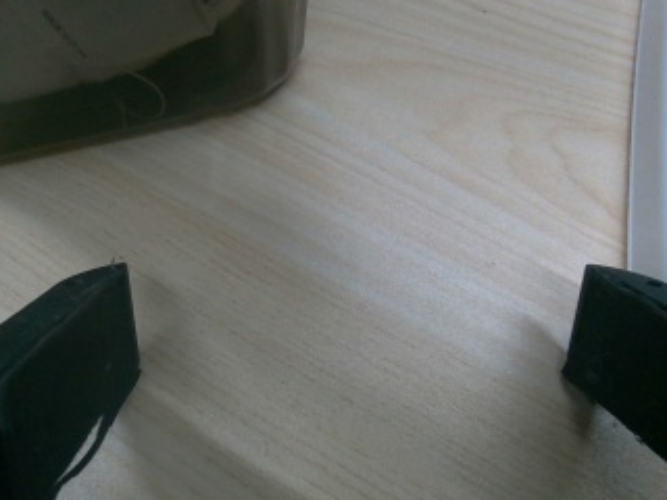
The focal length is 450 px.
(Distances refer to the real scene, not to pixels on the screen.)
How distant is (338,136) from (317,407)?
0.07 m

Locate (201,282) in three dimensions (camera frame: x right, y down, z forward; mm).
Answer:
(-31, 8, 104)

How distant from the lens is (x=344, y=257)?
4.30 inches

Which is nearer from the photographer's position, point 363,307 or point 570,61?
point 363,307

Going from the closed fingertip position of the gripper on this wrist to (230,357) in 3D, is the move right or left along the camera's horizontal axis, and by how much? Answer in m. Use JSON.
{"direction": "left", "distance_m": 0.026}

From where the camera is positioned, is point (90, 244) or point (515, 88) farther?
point (515, 88)

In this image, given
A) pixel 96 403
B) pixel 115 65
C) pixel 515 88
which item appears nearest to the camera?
pixel 96 403

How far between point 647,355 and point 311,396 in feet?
0.19

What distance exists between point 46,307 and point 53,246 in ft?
0.18

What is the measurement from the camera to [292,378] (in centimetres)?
9.6

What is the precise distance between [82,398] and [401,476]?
0.06 metres

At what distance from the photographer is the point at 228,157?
0.397 feet

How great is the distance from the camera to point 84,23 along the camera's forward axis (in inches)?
3.51

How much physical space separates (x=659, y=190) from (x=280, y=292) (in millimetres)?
101

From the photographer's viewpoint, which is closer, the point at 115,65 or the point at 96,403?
the point at 96,403

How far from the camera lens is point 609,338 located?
7.7cm

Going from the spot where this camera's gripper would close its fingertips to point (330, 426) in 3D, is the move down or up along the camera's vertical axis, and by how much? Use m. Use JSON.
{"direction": "down", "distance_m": 0.029}

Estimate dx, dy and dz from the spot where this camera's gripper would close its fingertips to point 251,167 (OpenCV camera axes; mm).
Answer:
(-25, -28, 7)

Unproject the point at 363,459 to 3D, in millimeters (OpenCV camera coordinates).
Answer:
(6, 41, 89)

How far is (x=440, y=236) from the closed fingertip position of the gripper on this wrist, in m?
0.03

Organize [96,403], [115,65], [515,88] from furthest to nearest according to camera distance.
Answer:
[515,88] > [115,65] > [96,403]

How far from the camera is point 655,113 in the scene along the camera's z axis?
0.13 metres

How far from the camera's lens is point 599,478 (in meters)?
0.09

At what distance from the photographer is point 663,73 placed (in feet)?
0.45

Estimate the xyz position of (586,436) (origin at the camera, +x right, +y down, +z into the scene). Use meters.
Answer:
(0.051, 0.038, 0.093)

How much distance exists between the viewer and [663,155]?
0.409ft

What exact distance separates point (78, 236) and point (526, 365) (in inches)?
4.27
